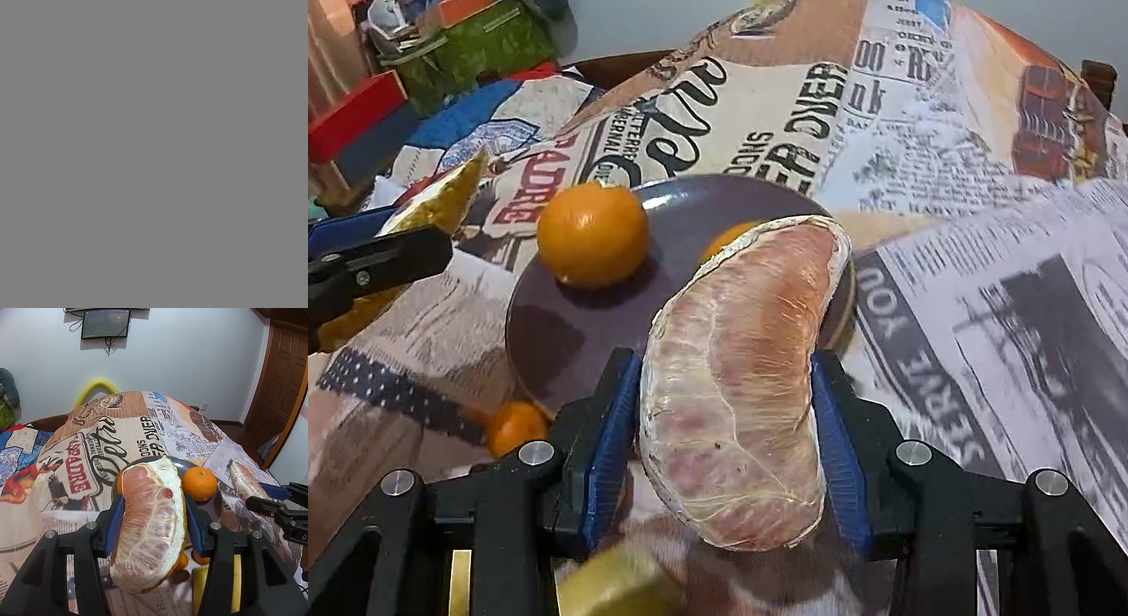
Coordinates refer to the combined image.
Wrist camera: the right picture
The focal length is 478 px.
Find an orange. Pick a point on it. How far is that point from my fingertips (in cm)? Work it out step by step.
Where the fingertips would meet: pixel (723, 379), depth: about 12.9 cm
Orange: pixel (593, 236), depth: about 24.7 cm
Forward = object depth - fingertip depth = 24.7 - 12.9 = 11.8 cm
Right of the fingertips: about -6.8 cm
Down from the fingertips: about -4.3 cm
Straight-line distance = sqrt(forward^2 + right^2 + down^2) = sqrt(11.8^2 + (-6.8)^2 + (-4.3)^2) = 14.3 cm
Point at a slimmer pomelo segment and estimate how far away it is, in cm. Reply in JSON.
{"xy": [745, 392], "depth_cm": 11.1}
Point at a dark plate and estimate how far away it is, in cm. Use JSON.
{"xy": [611, 331], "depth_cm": 25.4}
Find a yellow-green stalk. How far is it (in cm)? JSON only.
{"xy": [595, 608], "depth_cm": 11.9}
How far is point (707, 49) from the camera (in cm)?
59.1
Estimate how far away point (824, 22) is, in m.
0.51
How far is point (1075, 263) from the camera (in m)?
0.23
